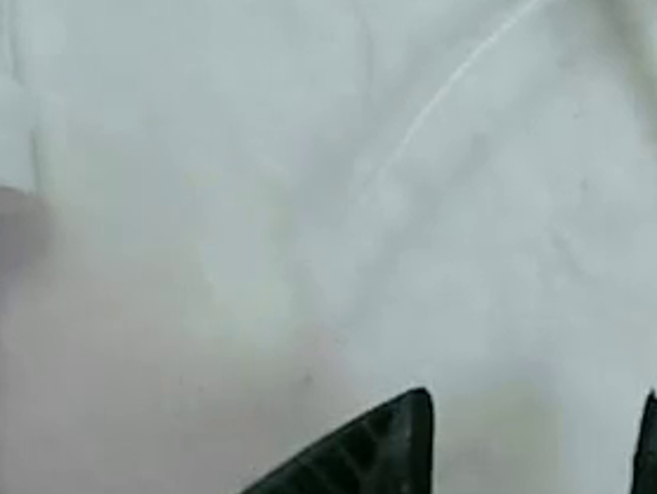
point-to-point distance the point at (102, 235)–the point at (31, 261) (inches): 0.5
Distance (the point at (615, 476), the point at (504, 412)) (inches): 0.7
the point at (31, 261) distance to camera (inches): 6.9
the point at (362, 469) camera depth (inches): 4.7
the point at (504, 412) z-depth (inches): 6.0
